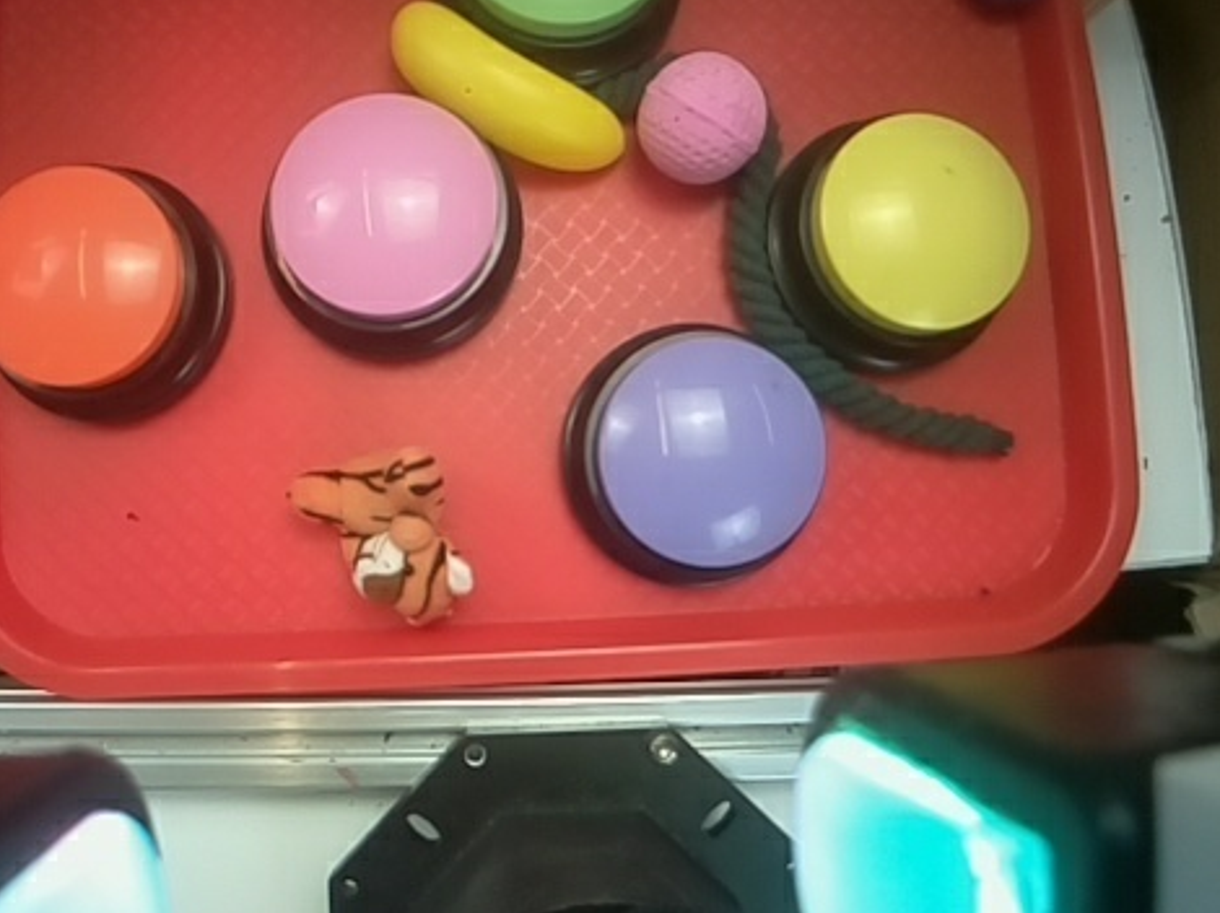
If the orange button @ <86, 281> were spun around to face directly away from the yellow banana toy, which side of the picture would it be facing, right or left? Left
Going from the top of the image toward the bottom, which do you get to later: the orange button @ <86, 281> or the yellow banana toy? The orange button
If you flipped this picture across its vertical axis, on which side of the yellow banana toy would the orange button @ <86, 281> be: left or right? Right
